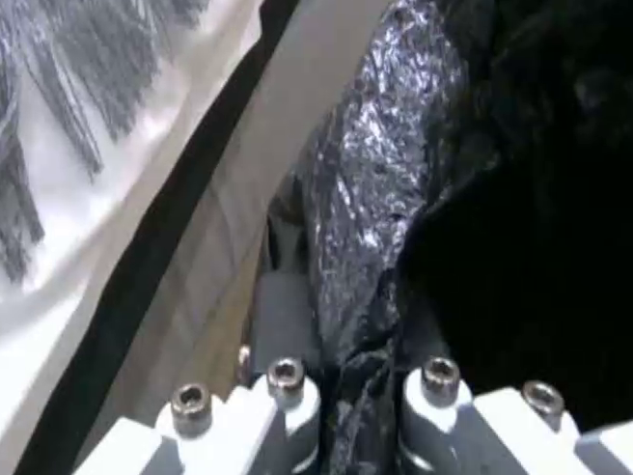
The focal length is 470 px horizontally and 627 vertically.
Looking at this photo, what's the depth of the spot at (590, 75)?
Approx. 14.2 cm.

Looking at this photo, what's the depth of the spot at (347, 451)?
Approx. 9.0 cm.

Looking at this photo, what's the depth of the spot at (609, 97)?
Approx. 14.4 cm.

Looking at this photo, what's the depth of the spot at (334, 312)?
Approx. 9.9 cm.

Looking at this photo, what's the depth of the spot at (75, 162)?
Approx. 30.4 cm.

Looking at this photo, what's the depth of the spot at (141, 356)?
Approx. 56.9 cm.

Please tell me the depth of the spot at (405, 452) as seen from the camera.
Approx. 9.3 cm.

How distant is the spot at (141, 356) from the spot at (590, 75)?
Approx. 54.1 cm.

